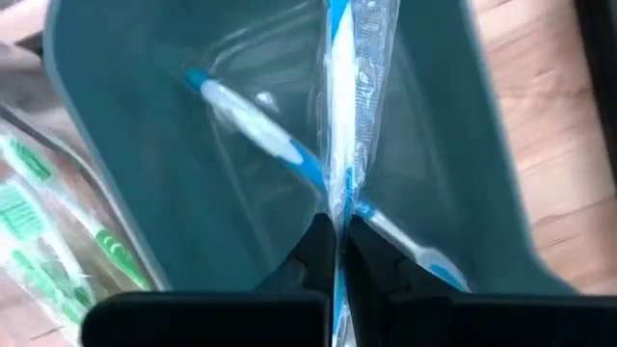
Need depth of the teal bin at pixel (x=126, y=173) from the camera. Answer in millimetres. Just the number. 111
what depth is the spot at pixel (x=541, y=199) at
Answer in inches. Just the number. 7.2
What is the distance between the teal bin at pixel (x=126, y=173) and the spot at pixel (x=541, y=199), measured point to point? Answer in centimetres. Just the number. 21.6
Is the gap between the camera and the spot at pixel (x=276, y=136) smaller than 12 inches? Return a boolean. True
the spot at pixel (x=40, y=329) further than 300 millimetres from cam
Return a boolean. False
